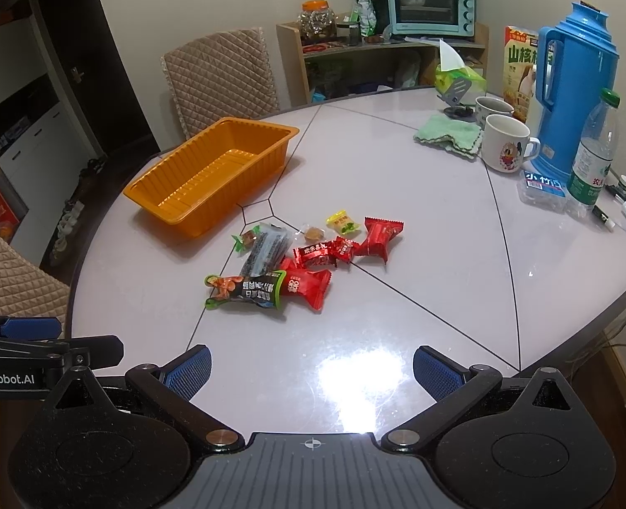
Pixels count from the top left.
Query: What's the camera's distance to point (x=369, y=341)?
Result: 316 mm.
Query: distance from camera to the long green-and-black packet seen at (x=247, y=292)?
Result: 341 mm.
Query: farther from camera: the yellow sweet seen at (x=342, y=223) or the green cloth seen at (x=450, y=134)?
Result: The green cloth.
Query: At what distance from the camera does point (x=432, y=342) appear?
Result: 304 mm.
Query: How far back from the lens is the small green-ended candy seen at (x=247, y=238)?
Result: 420 mm.
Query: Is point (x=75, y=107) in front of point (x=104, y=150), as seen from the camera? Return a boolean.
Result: True
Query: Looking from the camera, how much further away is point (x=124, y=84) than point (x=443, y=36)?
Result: 1129 mm.
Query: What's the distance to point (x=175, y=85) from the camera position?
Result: 1051 mm.
